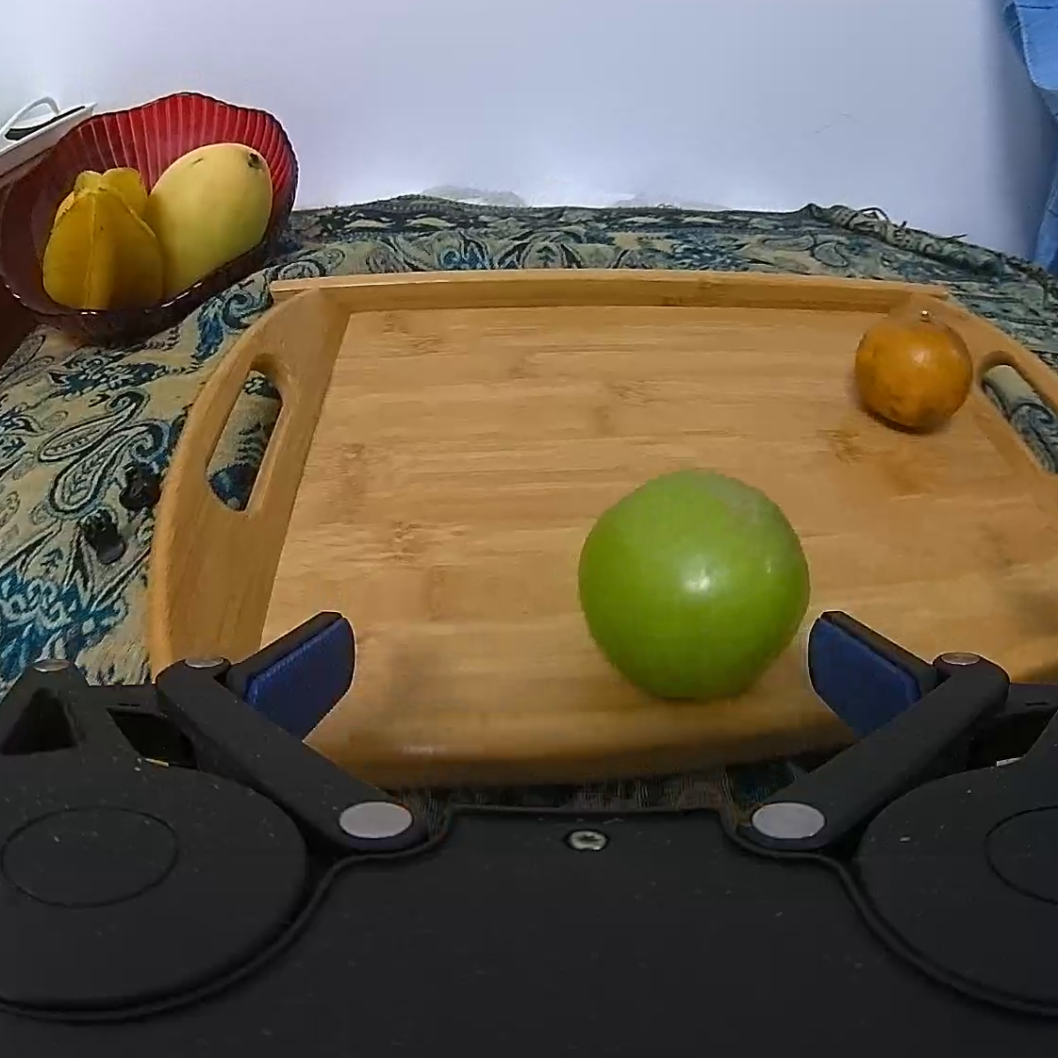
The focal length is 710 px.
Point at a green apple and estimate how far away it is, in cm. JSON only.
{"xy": [691, 573], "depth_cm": 15.9}
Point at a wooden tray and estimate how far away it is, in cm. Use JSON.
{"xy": [460, 424], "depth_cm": 27.9}
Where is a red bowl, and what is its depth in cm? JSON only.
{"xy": [152, 135], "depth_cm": 42.1}
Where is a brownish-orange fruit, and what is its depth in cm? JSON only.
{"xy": [911, 360], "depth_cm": 27.4}
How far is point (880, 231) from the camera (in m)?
0.549
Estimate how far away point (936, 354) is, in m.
0.271
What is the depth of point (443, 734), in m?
0.158
